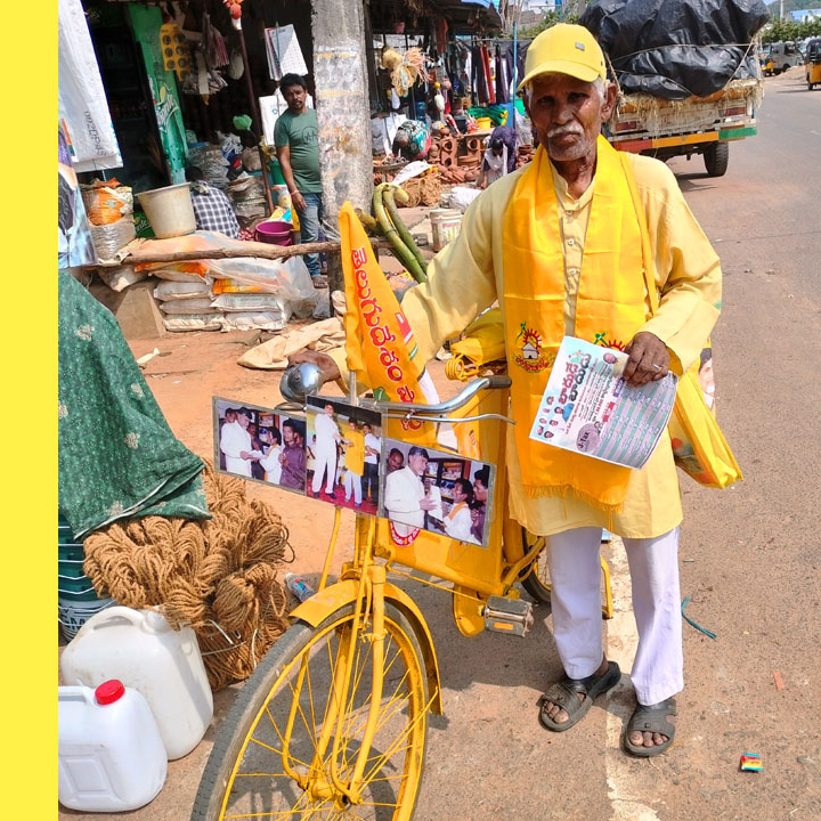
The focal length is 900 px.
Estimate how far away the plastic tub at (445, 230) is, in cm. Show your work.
Edge pixels: (440, 207), (440, 251)
Physical size ≈ 37.1 cm
Size in pixels = 251 - 207 = 44 px
Distance from the camera = focal length · physical size / size in pixels = 900 · 37.1 / 44 = 758.9 cm
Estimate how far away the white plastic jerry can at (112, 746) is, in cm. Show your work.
Edge pixels: (112, 680), (112, 812)
Physical size ≈ 34.8 cm
Size in pixels = 812 - 680 = 132 px
Distance from the camera = focal length · physical size / size in pixels = 900 · 34.8 / 132 = 237.3 cm
